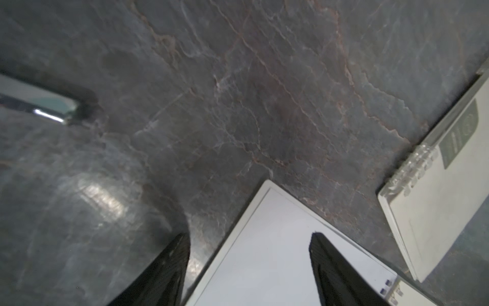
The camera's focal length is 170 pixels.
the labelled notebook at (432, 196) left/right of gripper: right
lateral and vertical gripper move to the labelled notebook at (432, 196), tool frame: 174 millimetres to the right, 23 millimetres down
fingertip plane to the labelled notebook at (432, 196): 62 millimetres
